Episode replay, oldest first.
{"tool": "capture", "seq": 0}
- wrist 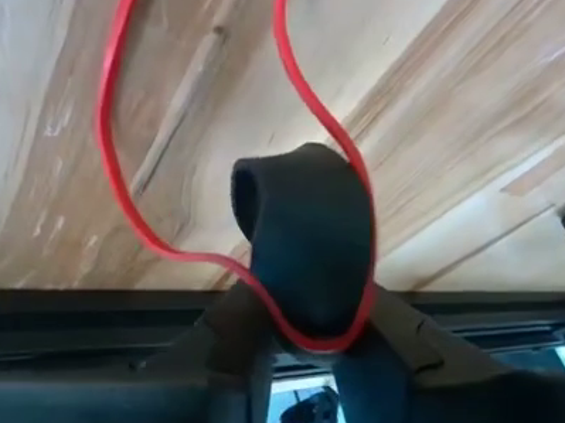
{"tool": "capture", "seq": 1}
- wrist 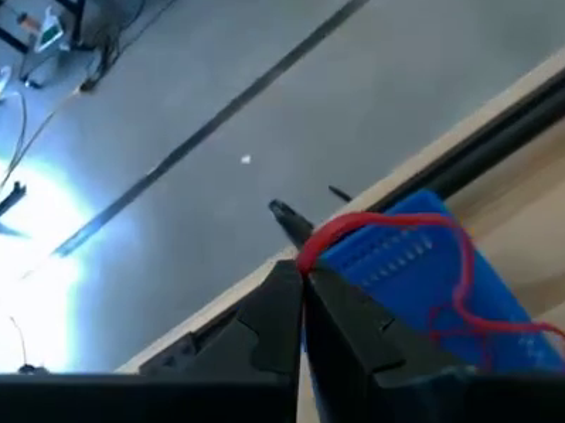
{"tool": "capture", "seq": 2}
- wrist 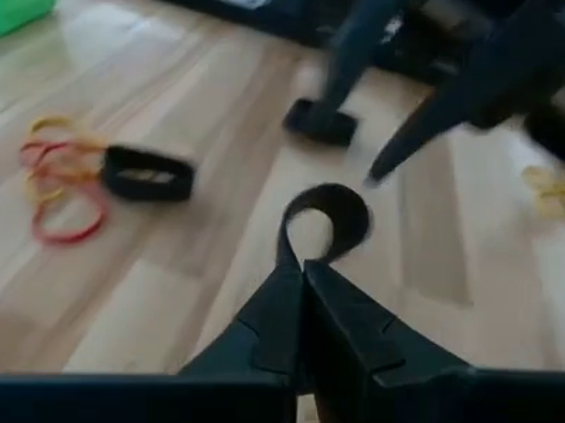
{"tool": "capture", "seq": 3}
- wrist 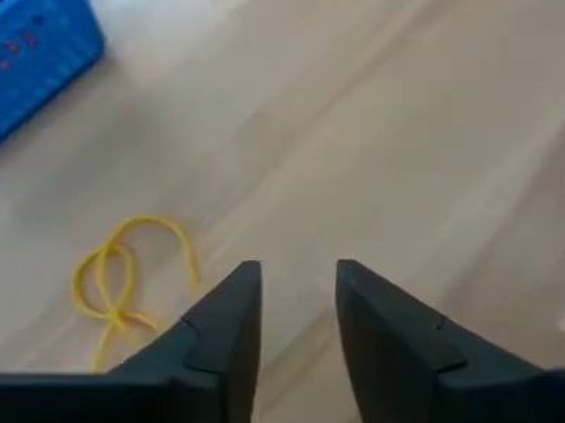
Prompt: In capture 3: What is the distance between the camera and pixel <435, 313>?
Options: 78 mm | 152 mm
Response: 78 mm

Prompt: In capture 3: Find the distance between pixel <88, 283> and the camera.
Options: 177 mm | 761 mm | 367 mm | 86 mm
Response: 177 mm

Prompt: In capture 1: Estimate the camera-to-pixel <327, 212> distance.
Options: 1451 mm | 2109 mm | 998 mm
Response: 1451 mm

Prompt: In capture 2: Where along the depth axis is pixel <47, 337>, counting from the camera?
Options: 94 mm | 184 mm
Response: 184 mm

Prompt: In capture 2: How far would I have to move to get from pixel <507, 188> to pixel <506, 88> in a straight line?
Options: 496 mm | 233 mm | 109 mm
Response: 233 mm

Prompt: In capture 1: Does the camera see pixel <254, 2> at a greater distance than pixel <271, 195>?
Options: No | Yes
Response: Yes

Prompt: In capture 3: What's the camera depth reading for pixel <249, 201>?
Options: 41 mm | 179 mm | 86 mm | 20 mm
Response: 179 mm

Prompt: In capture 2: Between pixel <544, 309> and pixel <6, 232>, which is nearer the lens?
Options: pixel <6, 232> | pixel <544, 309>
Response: pixel <6, 232>

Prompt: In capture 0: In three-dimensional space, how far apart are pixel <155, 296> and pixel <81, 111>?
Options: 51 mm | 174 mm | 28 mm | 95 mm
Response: 95 mm

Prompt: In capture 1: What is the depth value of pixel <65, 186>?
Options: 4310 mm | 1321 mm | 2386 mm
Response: 2386 mm

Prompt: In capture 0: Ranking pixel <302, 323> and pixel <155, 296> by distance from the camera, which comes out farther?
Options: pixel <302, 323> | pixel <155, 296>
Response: pixel <155, 296>

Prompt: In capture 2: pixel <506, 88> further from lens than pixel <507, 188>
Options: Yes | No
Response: No

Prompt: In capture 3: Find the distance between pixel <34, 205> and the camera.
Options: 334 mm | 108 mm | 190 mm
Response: 190 mm

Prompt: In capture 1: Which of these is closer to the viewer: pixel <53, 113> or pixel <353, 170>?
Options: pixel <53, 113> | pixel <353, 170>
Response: pixel <353, 170>

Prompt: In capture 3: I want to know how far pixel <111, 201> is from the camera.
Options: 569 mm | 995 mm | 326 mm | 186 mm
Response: 186 mm

